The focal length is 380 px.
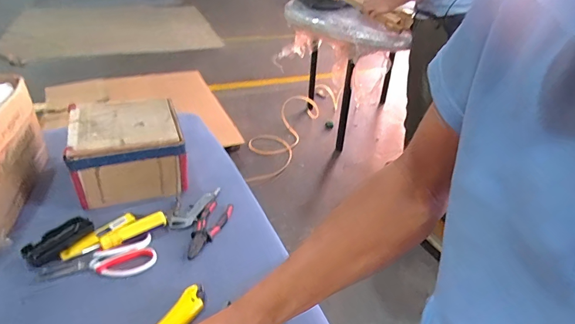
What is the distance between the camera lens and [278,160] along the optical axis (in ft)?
7.50

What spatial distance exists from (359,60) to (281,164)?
0.74 meters

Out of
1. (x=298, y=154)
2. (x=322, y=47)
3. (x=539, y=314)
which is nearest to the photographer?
(x=539, y=314)

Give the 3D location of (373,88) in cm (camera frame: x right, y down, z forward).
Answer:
(48.8, -41.8, 214.3)

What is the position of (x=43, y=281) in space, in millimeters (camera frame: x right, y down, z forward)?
(-393, 192, 608)

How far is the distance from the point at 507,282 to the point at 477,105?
0.391 feet

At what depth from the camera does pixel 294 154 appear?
2.35 meters

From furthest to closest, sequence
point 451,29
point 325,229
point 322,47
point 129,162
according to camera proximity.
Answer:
1. point 322,47
2. point 451,29
3. point 129,162
4. point 325,229

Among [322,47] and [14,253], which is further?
[322,47]

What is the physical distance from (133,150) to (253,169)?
1.44 metres

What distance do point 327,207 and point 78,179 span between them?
4.987ft

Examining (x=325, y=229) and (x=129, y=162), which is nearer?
(x=325, y=229)

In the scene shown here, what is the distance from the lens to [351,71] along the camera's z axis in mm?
2057

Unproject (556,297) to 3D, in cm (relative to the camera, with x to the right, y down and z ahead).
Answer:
(14.7, 7.4, 20.6)

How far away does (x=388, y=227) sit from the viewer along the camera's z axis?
0.38 meters

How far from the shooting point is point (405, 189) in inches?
15.01

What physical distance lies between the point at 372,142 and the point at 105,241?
206.8 centimetres

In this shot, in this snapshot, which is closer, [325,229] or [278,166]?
[325,229]

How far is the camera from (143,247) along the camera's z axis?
0.67 metres

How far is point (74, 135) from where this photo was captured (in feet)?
2.41

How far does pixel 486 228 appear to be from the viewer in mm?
250

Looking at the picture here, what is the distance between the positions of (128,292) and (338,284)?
39.7 cm

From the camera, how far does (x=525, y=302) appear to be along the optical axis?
0.743 ft
